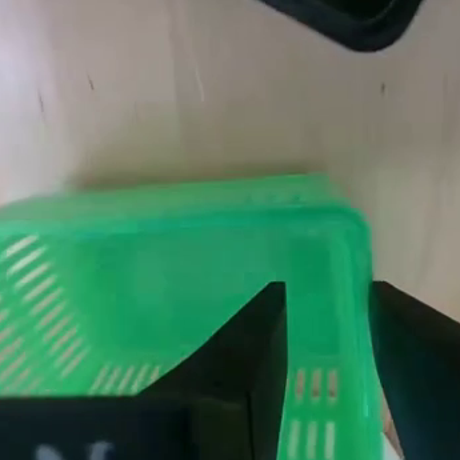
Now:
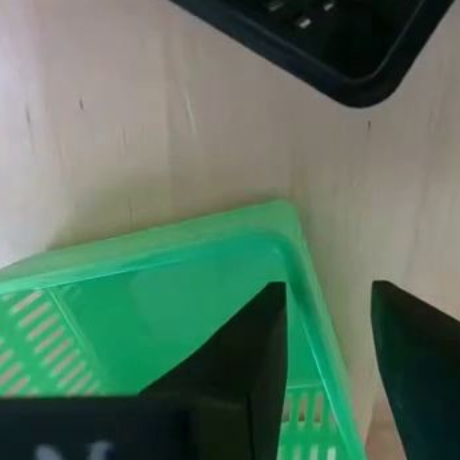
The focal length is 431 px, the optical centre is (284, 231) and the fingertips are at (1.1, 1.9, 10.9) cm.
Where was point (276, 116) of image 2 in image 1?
[286, 75]
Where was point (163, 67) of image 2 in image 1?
[167, 28]
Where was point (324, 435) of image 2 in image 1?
[340, 411]
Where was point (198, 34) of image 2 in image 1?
out of view
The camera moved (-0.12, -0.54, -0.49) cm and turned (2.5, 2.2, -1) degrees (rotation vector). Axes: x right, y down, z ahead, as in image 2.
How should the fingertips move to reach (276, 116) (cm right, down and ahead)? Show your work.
Same point in image 1: (286, 75)
Lens distortion: small
Without the rotation = (286, 75) rotated by (-2.5, -2.2, 1) degrees = (272, 96)
Shift in y = 96 - 116 = -20 px
Pixels from centre = 96 - 231 = -135 px
Depth = (focal length * move down - pixels from centre * move ahead) / shift = (431 * (-0.54) - (-135) * (-0.49)) / (-20) = (-232.74 - 66.15) / (-20) = -298.89 / (-20) = 14.9 cm
Right of the camera = (x - centre x) * depth / focal length = (276 - 284) * 14.9 / 431 = -0.3 cm
Down from the camera = (y - centre y) * depth / focal length = (116 - 231) * 14.9 / 431 = -4.0 cm
From the fingertips = (right, down, depth) - fingertips = (-0.3, -4.0, 14.9) - (1.1, 1.9, 10.9) = (-1.4, -5.9, 4.0) cm
If I closed now, would that point be between the fingertips? no
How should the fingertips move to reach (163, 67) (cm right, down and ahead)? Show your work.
Same point in image 1: (167, 28)
Lens distortion: small
Without the rotation = (167, 28) rotated by (-2.5, -2.2, 1) degrees = (155, 46)
Shift in y = 46 - 67 = -21 px
Pixels from centre = 46 - 231 = -185 px
Depth = (focal length * move down - pixels from centre * move ahead) / shift = (431 * (-0.54) - (-185) * (-0.49)) / (-21) = (-232.74 - 90.65) / (-21) = -323.39 / (-21) = 15.4 cm
Right of the camera = (x - centre x) * depth / focal length = (163 - 284) * 15.4 / 431 = -4.3 cm
Down from the camera = (y - centre y) * depth / focal length = (67 - 231) * 15.4 / 431 = -5.9 cm
From the fingertips = (right, down, depth) - fingertips = (-4.3, -5.9, 15.4) - (1.1, 1.9, 10.9) = (-5.4, -7.8, 4.5) cm
If I closed now, would that point be between the fingertips? no
